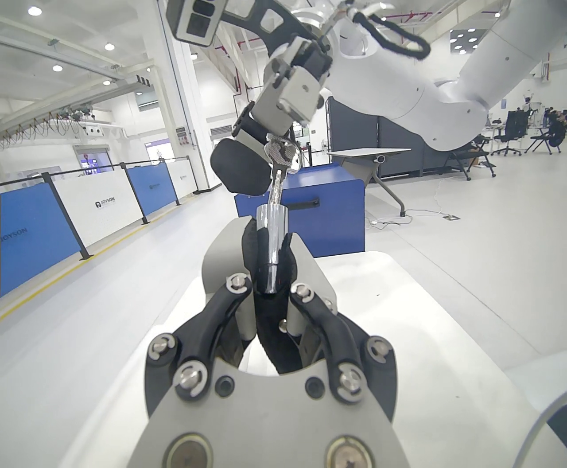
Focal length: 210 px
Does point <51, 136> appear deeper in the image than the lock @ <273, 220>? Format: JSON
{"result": true}
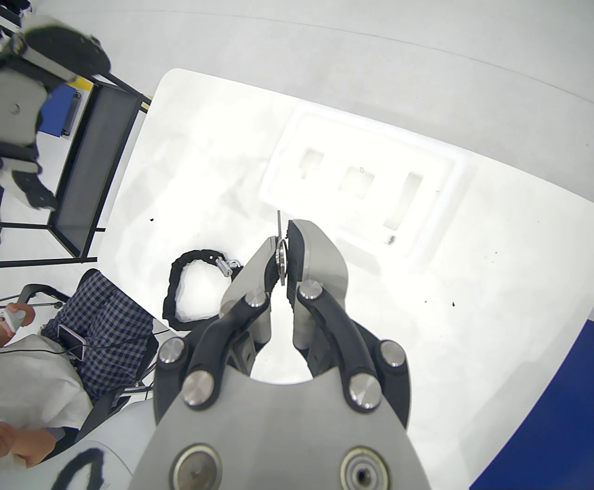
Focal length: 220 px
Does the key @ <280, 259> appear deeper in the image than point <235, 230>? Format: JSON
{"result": false}
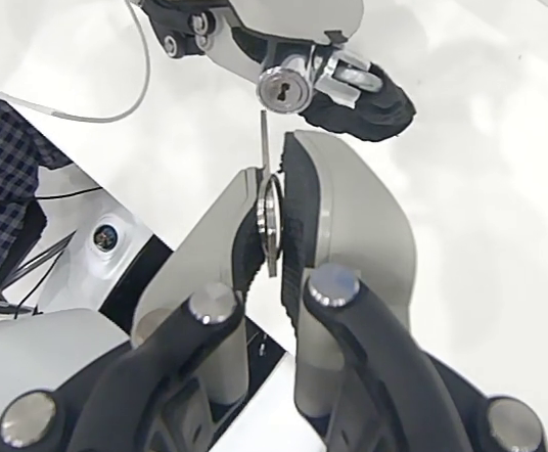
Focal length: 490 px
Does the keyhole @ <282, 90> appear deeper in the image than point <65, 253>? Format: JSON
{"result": false}
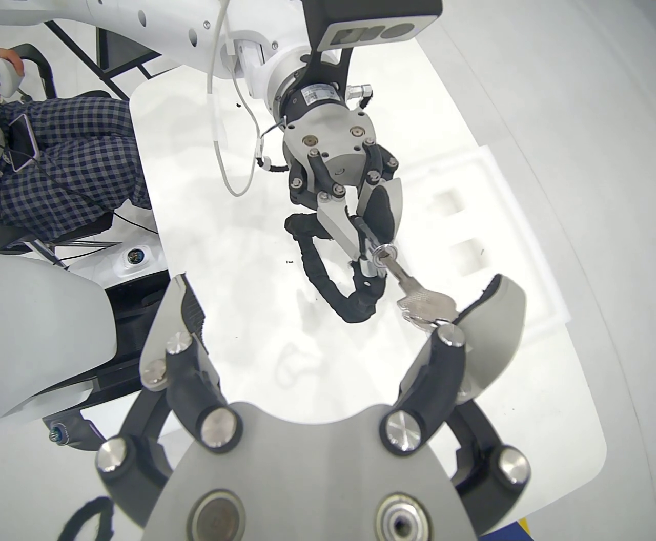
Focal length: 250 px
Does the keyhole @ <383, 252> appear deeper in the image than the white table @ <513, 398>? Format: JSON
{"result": false}
